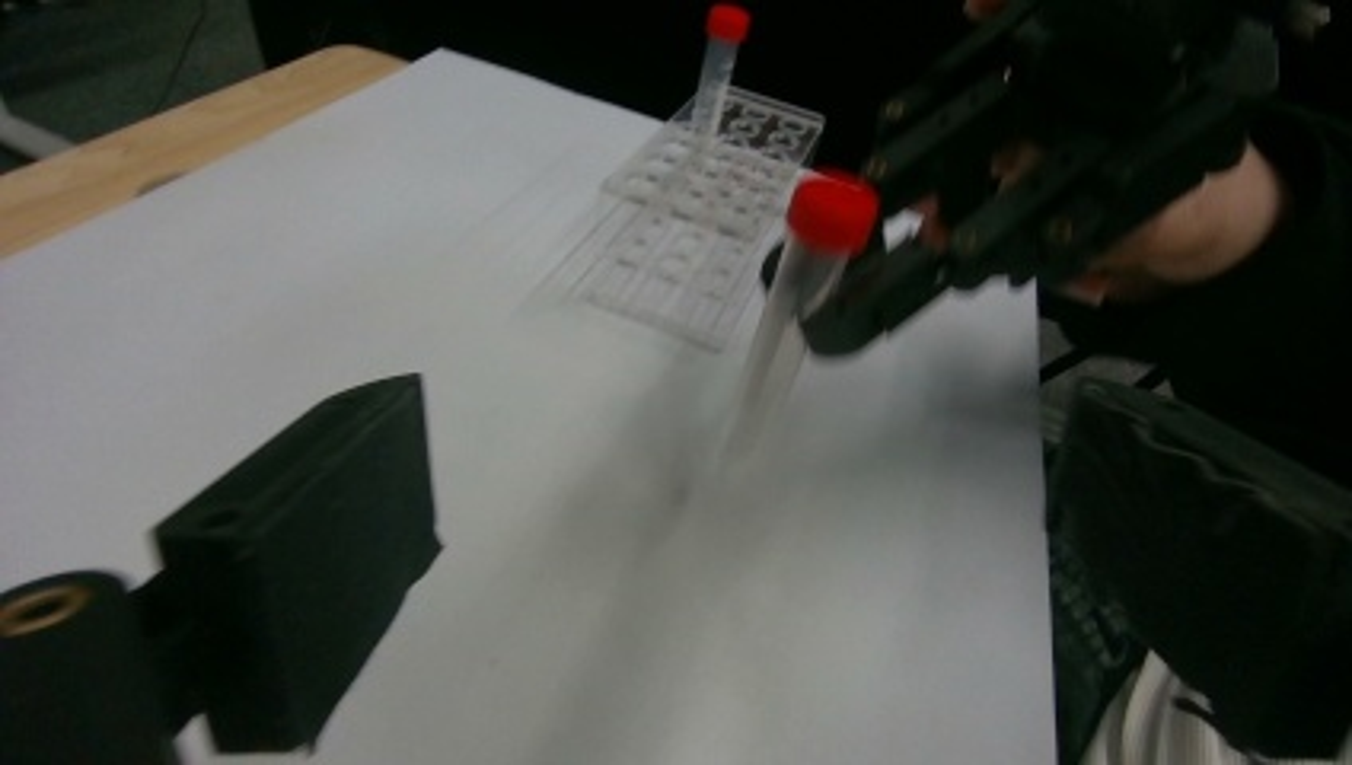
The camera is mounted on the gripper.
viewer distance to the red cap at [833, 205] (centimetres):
17.1
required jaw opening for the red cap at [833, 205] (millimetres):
21
